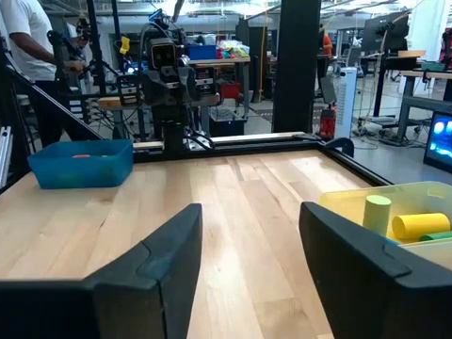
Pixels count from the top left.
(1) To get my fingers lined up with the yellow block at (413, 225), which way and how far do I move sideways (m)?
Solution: 0.241 meters to the right
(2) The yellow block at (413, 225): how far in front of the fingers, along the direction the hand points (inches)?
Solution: 10.0 inches
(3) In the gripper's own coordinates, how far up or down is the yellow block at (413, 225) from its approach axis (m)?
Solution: 0.150 meters down
